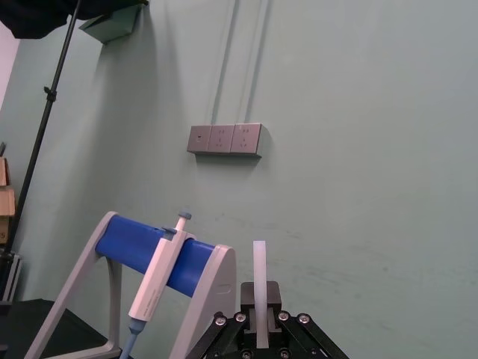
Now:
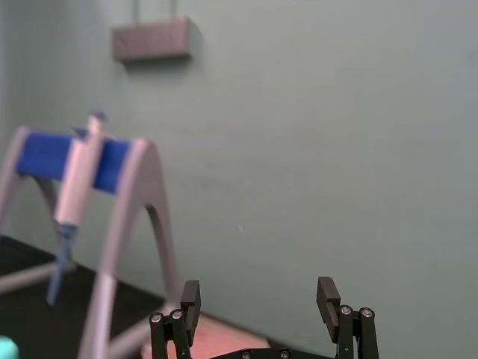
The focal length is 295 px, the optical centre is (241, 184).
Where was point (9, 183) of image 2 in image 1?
[86, 262]
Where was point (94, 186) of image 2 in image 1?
[168, 283]
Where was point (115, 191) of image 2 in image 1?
[192, 295]
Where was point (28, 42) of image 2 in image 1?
[118, 129]
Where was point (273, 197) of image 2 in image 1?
[331, 307]
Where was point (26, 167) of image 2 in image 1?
[104, 249]
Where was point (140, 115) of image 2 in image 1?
[203, 203]
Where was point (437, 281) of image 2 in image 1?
out of view
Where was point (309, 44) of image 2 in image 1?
[376, 159]
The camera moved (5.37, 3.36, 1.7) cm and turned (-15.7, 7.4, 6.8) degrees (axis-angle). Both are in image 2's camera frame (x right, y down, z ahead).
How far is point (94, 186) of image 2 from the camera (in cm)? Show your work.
Same point in image 1: (168, 283)
Lens distortion: small
With the camera's turn undone = (168, 283) rotated by (15.7, -7.4, -6.8) degrees = (139, 211)
Disparity in x = 139 - 94 = 45 px
Pixels from centre = 139 - 241 = -102 px
Depth = (focal length * move right - pixels from centre * move ahead) / disparity = (295 * 5.37 - (-102) * 1.7) / 45 = (1584.15 - (-173.4)) / 45 = 1757.55 / 45 = 39.1 cm
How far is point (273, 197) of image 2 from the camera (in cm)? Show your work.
Same point in image 1: (331, 307)
Lens distortion: small
With the camera's turn undone = (331, 307) rotated by (15.7, -7.4, -6.8) degrees = (294, 210)
Disparity in x = 294 - 273 = 21 px
Pixels from centre = 294 - 241 = 53 px
Depth = (focal length * move right - pixels from centre * move ahead) / disparity = (295 * 5.37 - 53 * 1.7) / 21 = (1584.15 - 90.1) / 21 = 1494.05 / 21 = 71.1 cm
